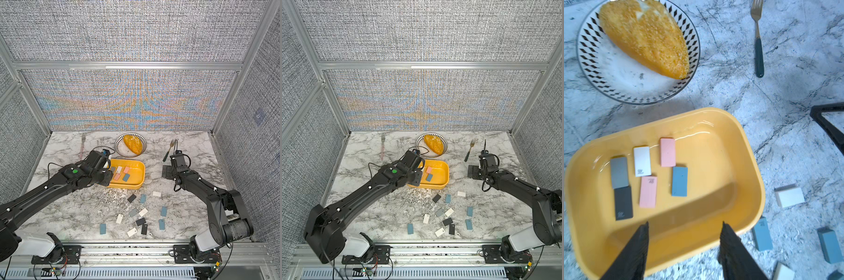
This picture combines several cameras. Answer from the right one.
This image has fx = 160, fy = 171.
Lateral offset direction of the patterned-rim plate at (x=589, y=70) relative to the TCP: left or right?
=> Confirmed: left.
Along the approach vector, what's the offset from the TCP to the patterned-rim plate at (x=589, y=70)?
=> Looks like 21.1 centimeters.
